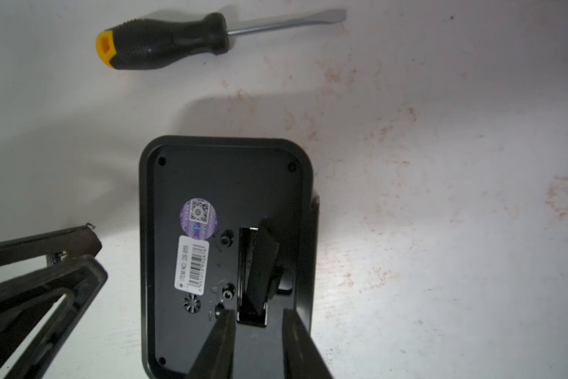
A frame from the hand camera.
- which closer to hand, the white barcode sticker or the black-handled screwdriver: The white barcode sticker.
